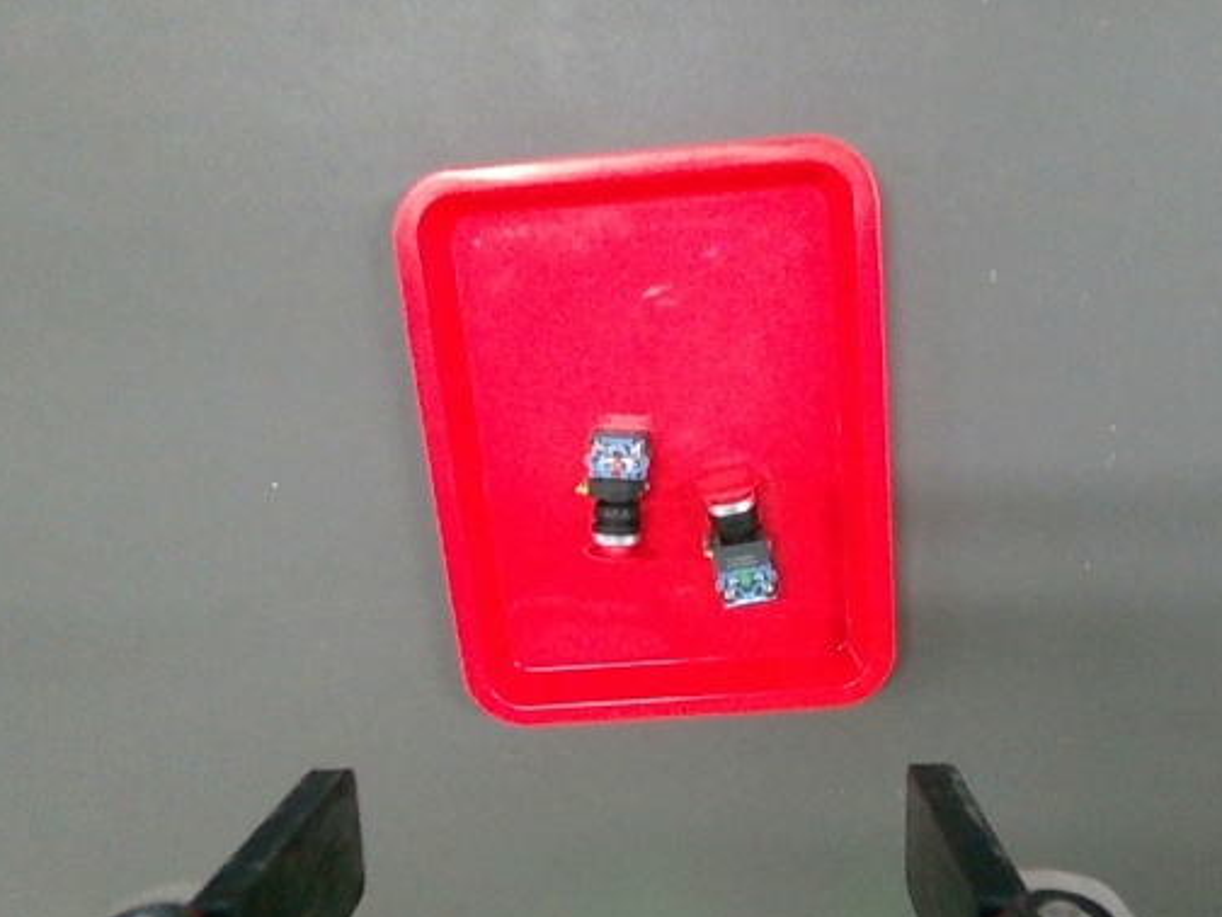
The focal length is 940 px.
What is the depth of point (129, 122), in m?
0.528
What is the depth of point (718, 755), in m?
0.619
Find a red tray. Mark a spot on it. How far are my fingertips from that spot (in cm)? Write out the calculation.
Where the fingertips would meet: at (637, 829), depth: about 16.4 cm
Red tray: at (692, 292), depth: about 54.2 cm
Forward = object depth - fingertip depth = 54.2 - 16.4 = 37.8 cm
Right of the fingertips: about 0.8 cm
Down from the fingertips: about -16.7 cm
Straight-line distance = sqrt(forward^2 + right^2 + down^2) = sqrt(37.8^2 + 0.8^2 + (-16.7)^2) = 41.3 cm
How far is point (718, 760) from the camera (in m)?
0.620
